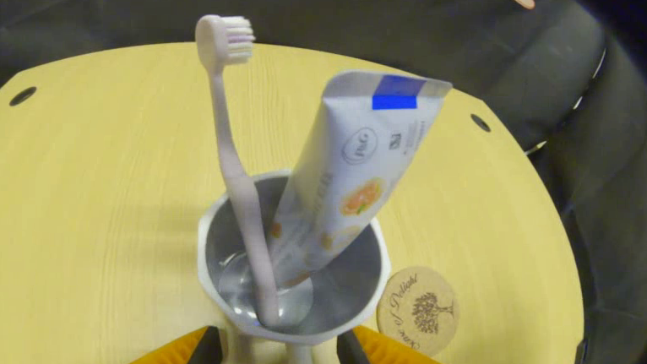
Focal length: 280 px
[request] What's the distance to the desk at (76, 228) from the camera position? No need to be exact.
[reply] 16cm
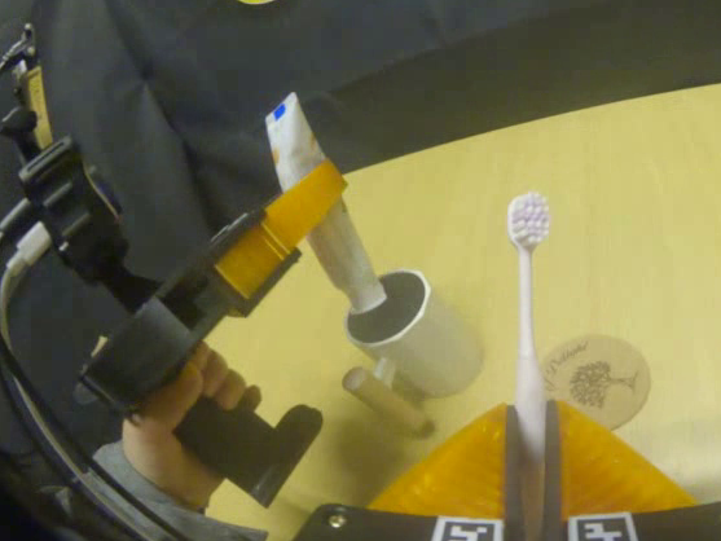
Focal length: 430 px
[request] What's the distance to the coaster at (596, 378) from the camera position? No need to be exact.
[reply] 23cm
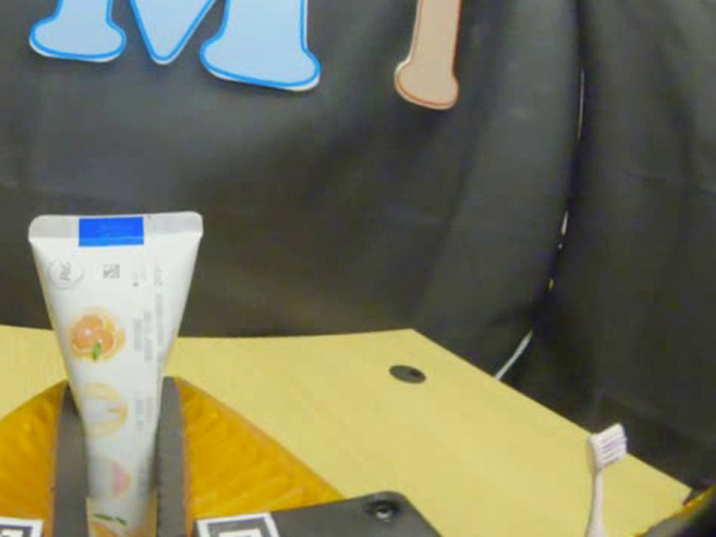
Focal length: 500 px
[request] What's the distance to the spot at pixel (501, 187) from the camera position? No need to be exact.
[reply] 81cm
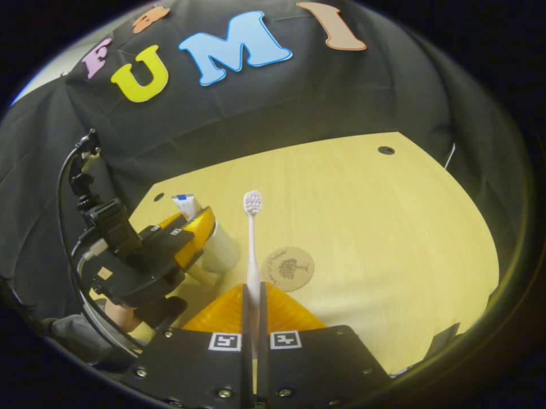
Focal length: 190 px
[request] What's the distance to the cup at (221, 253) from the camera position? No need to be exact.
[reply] 25cm
